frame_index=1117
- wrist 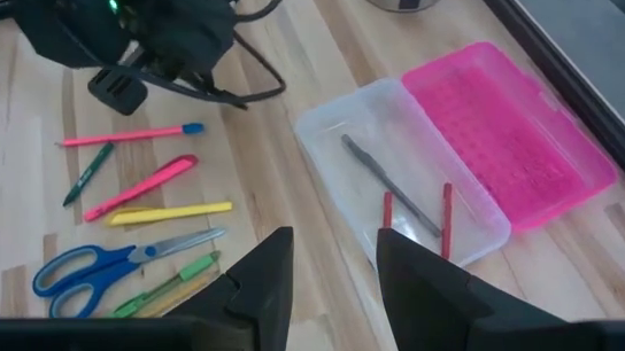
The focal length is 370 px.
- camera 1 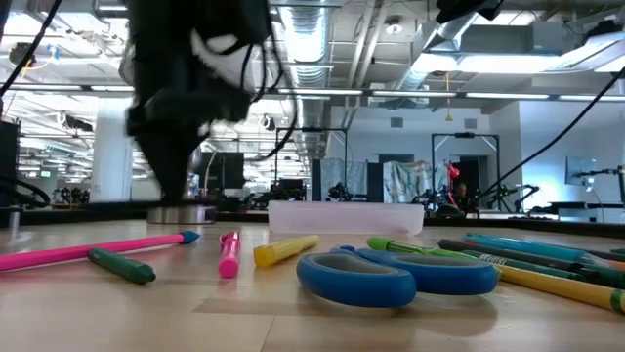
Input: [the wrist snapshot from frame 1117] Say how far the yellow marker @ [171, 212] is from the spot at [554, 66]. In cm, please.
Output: 48.4 centimetres
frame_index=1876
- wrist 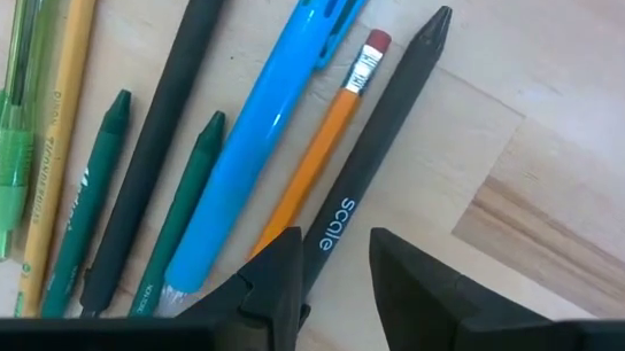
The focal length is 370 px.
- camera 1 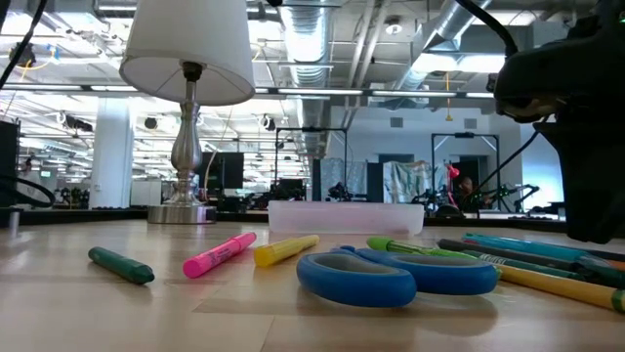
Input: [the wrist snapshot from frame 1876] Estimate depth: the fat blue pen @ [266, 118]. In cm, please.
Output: 11.5 centimetres
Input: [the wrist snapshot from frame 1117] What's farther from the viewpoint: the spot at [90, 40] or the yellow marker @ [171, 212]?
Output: The yellow marker @ [171, 212]
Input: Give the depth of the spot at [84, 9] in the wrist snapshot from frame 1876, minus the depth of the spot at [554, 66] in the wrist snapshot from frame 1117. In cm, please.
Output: -34.2 centimetres
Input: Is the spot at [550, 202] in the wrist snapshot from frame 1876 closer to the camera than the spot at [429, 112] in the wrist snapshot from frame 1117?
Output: Yes
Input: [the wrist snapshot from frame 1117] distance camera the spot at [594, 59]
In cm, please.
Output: 160.0 centimetres
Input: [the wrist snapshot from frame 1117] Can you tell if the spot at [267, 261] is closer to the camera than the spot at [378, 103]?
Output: Yes
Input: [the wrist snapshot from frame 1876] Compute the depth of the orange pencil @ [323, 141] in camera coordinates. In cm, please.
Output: 12.0 centimetres
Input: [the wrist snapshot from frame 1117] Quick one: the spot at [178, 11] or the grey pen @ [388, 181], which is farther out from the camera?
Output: The grey pen @ [388, 181]
